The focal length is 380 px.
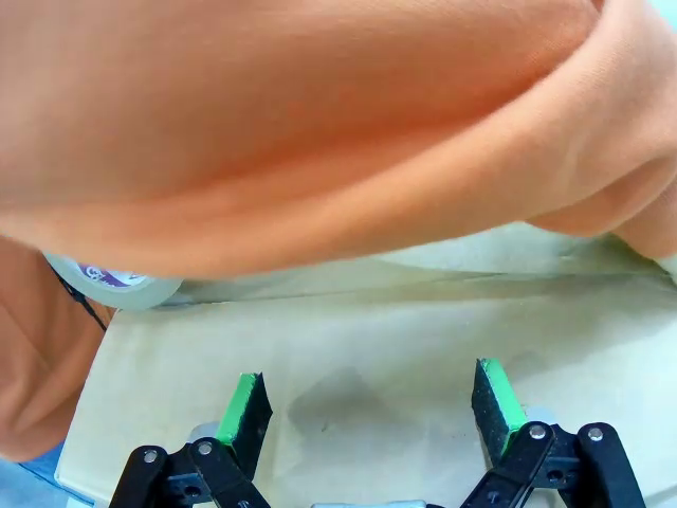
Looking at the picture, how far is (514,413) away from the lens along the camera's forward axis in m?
0.097

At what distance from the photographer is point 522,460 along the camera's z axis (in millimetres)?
76

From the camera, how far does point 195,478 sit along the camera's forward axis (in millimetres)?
86

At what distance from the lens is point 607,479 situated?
0.066 meters
